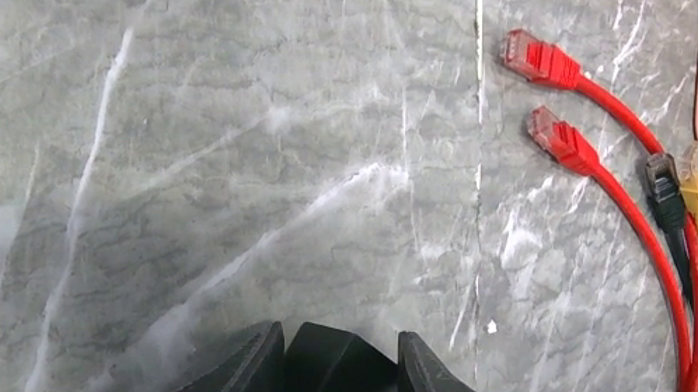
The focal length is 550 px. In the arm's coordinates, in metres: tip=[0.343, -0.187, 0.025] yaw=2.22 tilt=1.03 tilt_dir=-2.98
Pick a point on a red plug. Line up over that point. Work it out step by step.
Red plug: pixel (527, 56)
Going straight down, the gripper lands at: (340, 343)
Gap right in the picture: about 0.085 m
Gap up in the picture: about 0.099 m
Picture right, in the arm's axes = (cos(yaw), sin(yaw)) = (cos(2.22), sin(2.22)) = (-0.605, 0.797)
Picture up, in the arm's axes = (-sin(yaw), cos(yaw)) = (-0.797, -0.605)
Move = gap right * picture right + gap up * picture up = 0.085 * (-0.605, 0.797) + 0.099 * (-0.797, -0.605) = (-0.130, 0.008) m
Target = tip + move = (0.343, -0.187) + (-0.130, 0.008) = (0.213, -0.179) m
Length of the move = sqrt((-0.130)^2 + 0.008^2) = 0.130 m
Lined up to begin with (within 0.02 m)? 0.130 >= 0.02, so no
